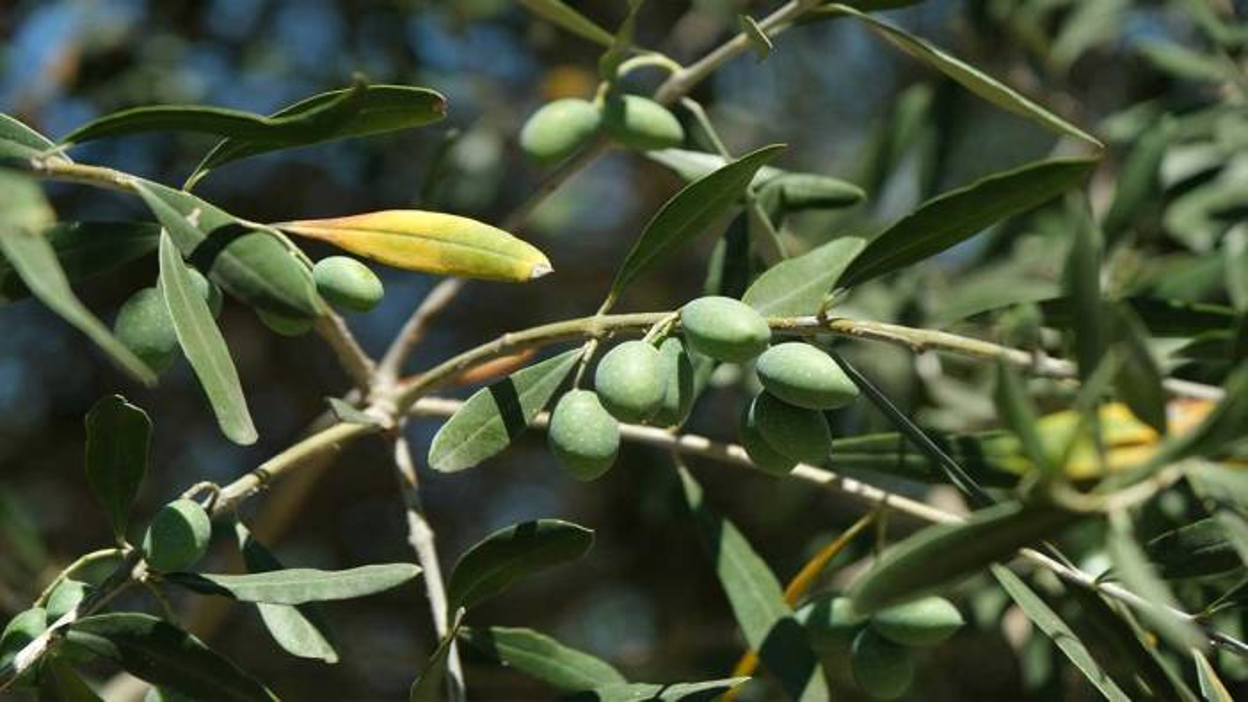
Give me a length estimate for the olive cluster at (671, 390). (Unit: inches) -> Around 2 in
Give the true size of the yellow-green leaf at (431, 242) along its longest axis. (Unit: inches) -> Around 2 in
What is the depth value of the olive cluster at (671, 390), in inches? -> Around 16 in
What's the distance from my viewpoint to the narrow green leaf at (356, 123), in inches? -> Around 16 in
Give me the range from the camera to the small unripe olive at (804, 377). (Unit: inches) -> Around 15 in
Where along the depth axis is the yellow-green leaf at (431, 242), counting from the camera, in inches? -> Around 16 in
